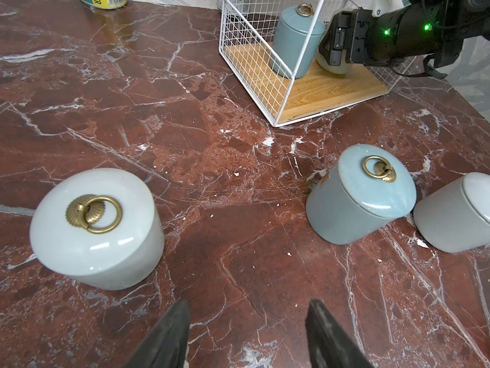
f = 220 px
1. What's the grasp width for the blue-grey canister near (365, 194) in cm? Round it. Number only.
8
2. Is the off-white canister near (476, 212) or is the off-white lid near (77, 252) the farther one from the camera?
off-white canister
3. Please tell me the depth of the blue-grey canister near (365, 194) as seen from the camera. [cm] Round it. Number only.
20
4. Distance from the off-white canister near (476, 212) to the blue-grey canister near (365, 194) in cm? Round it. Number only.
15
